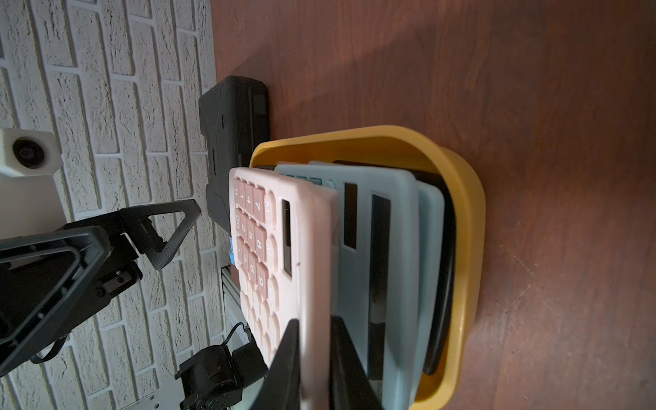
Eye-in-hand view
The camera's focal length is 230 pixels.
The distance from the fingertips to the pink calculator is 2 in.
